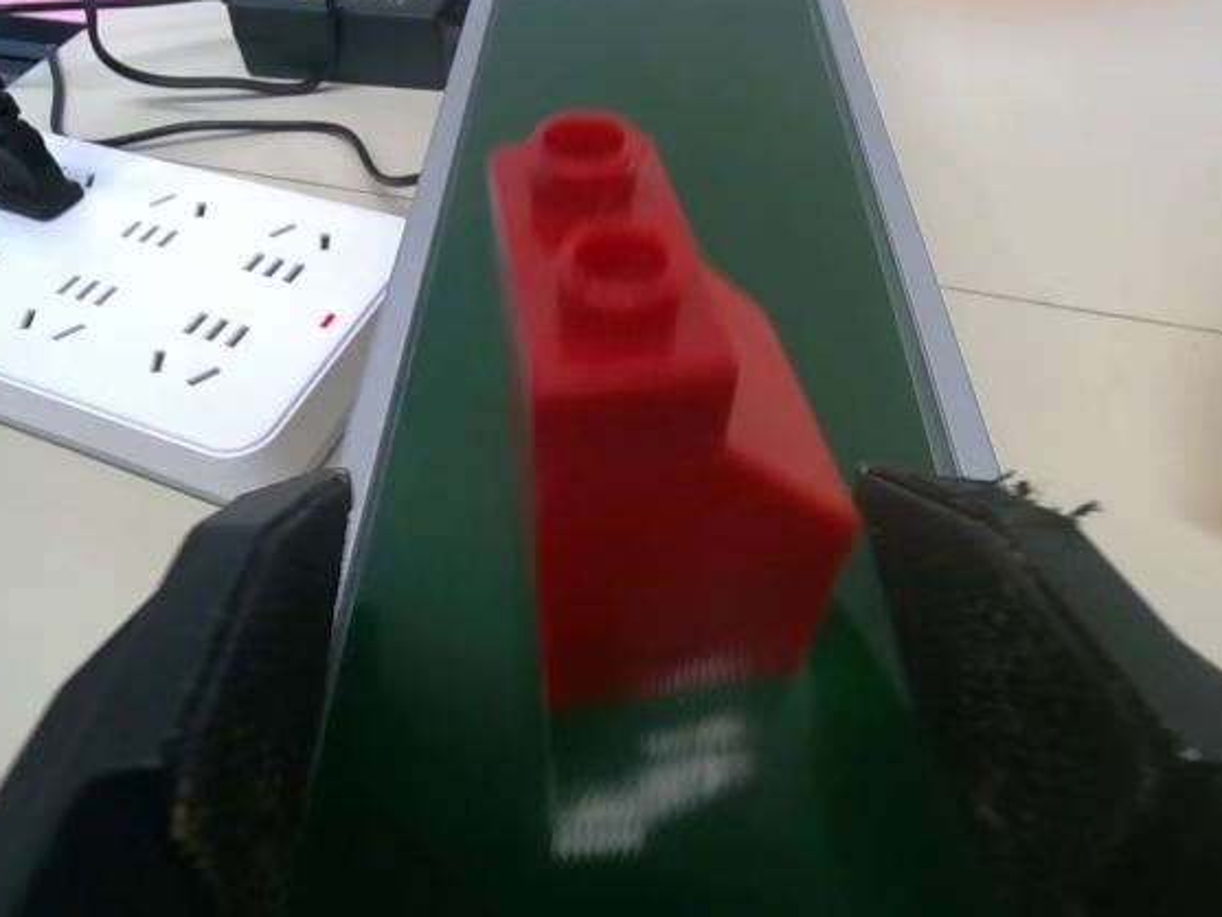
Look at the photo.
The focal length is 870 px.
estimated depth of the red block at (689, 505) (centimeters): 8.3
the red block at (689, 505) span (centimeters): 6.2
